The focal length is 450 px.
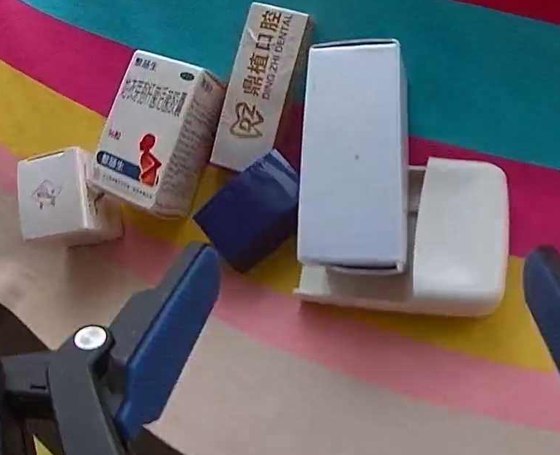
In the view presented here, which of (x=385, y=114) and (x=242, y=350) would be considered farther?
(x=242, y=350)

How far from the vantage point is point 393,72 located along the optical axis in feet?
0.43

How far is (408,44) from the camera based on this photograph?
0.541ft

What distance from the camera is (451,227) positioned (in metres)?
0.14

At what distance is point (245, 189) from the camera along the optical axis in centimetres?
17.4

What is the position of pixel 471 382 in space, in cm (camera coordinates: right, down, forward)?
(6.2, 5.6, 13.9)

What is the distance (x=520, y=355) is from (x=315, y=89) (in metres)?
0.12

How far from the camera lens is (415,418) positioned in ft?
0.46

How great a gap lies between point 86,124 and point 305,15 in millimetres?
136

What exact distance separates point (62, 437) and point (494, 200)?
14.4 centimetres

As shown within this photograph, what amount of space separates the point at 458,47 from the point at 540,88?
0.04 metres

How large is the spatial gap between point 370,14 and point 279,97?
0.171 ft

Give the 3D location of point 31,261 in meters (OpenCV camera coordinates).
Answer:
(-0.137, 0.026, 0.221)

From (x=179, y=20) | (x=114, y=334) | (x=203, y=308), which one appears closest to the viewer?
(x=114, y=334)

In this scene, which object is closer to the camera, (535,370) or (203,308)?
(203,308)

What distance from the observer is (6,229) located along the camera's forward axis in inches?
9.11

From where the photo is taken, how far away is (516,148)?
0.16m

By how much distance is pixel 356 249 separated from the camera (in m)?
0.14

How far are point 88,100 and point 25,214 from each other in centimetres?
7.6

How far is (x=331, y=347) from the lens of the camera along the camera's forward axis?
0.16 metres

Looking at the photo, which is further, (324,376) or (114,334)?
(324,376)

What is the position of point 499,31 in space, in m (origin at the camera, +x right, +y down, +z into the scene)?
(0.084, -0.075, 0.147)

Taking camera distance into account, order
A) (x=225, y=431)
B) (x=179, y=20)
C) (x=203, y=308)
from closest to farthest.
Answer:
1. (x=203, y=308)
2. (x=225, y=431)
3. (x=179, y=20)
